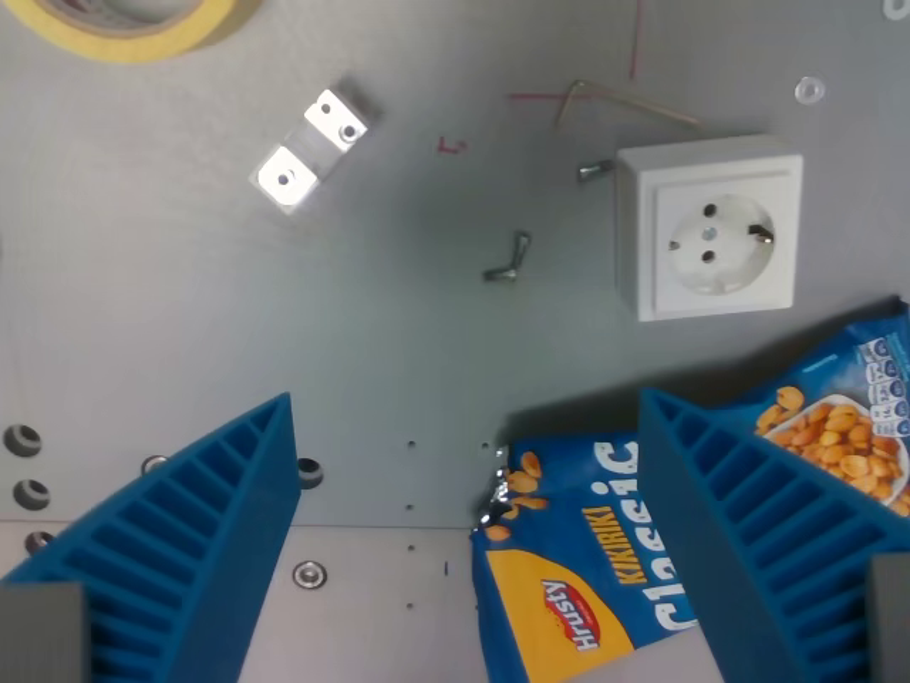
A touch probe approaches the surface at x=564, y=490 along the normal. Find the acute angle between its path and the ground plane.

approximately 79 deg

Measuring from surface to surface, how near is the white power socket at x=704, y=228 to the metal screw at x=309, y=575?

approximately 8.3 inches

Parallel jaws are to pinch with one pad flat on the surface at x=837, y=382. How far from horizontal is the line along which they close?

approximately 81 deg

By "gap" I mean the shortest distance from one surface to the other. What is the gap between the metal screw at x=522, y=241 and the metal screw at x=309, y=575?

approximately 7.0 inches

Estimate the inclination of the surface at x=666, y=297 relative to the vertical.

approximately 89 deg

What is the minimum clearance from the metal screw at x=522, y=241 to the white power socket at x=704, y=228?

approximately 1.5 inches

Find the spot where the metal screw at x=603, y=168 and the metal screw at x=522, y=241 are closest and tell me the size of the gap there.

approximately 1.3 inches

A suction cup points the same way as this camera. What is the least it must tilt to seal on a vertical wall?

approximately 68 deg

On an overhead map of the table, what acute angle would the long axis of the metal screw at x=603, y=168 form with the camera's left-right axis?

approximately 16 deg

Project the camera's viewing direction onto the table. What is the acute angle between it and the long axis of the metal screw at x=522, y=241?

approximately 35 deg

